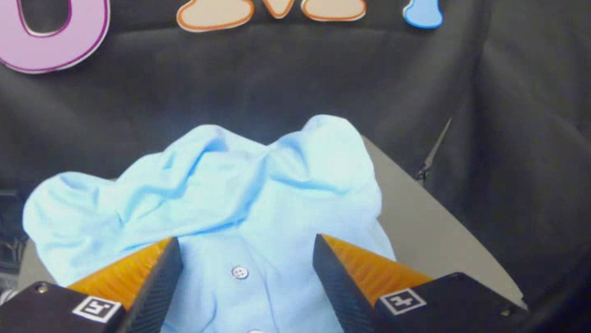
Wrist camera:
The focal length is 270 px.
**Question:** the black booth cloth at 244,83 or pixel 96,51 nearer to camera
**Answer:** That would be pixel 96,51.

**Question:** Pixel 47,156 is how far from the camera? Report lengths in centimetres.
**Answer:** Pixel 47,156 sits about 38.3 cm away.

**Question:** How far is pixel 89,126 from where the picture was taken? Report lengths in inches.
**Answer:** Approximately 15.3 in.

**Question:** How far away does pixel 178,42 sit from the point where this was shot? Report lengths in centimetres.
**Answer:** Estimated at 35.4 cm.

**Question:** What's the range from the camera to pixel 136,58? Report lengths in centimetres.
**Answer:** It's 34.3 cm away.

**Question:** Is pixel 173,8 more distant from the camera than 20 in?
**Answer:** No.

